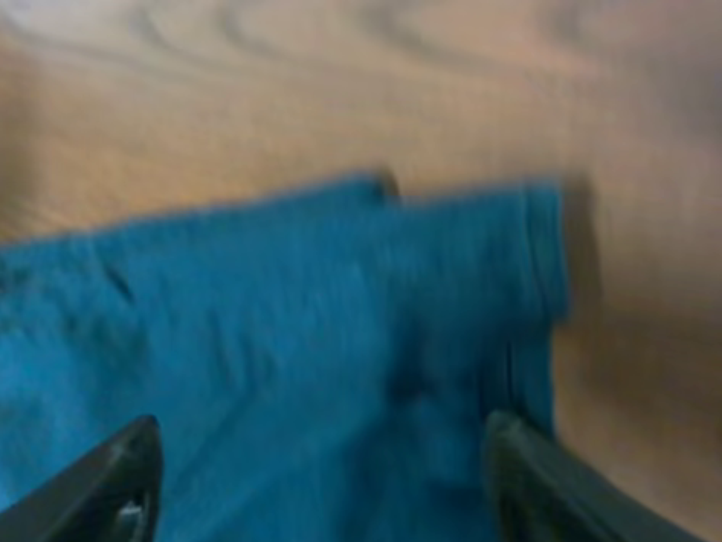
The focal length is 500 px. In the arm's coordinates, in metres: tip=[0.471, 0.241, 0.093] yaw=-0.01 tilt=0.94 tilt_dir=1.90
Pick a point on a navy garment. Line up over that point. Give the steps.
Navy garment: at (318, 322)
Going straight down, the gripper lands at: (434, 477)
Gap right in the picture: about -0.043 m
Gap up in the picture: about 0.063 m
Picture right, in the arm's axes = (cos(yaw), sin(yaw)) = (cos(-0.01), sin(-0.01)) = (1.000, -0.010)
Picture up, in the arm's axes = (-sin(yaw), cos(yaw)) = (0.010, 1.000)
Move = gap right * picture right + gap up * picture up = -0.043 * (1.000, -0.010) + 0.063 * (0.010, 1.000) = (-0.042, 0.063) m
Goal = tip + move = (0.471, 0.241) + (-0.042, 0.063) = (0.429, 0.304) m
Distance to move = sqrt((-0.042)^2 + 0.063^2) = 0.076 m
Lined up before moving (within 0.02 m)? 0.076 >= 0.02, so no
